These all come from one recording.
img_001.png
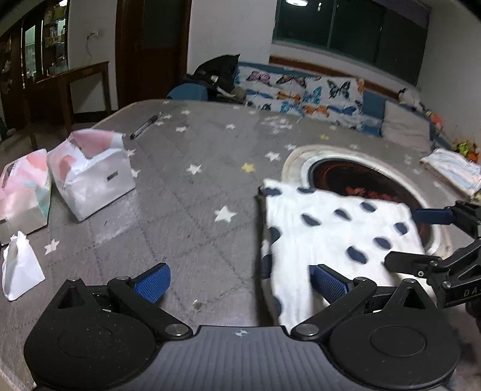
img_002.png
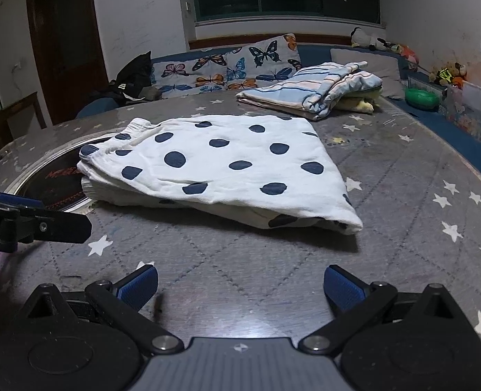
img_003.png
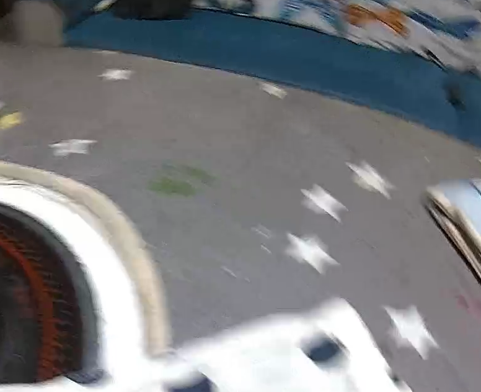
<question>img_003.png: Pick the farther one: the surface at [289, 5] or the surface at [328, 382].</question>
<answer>the surface at [289, 5]</answer>
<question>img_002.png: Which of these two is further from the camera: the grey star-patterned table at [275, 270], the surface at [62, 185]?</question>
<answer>the surface at [62, 185]</answer>
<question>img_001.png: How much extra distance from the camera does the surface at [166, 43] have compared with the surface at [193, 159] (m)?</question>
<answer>1.446 m</answer>
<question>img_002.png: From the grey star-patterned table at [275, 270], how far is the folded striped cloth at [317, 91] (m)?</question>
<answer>0.325 m</answer>
